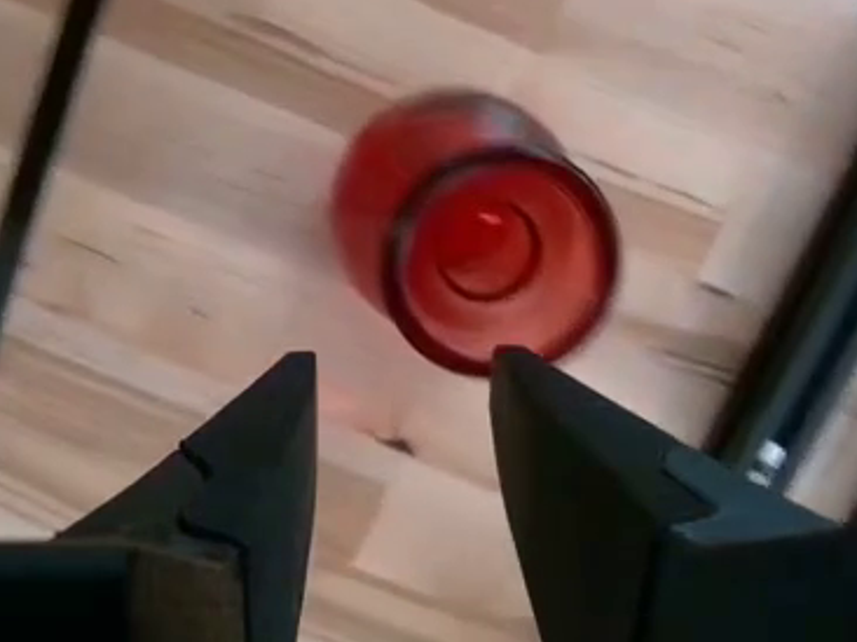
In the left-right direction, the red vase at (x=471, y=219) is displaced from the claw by 1.5 centimeters to the right.
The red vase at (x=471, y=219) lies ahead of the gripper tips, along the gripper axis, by 4.1 centimeters.
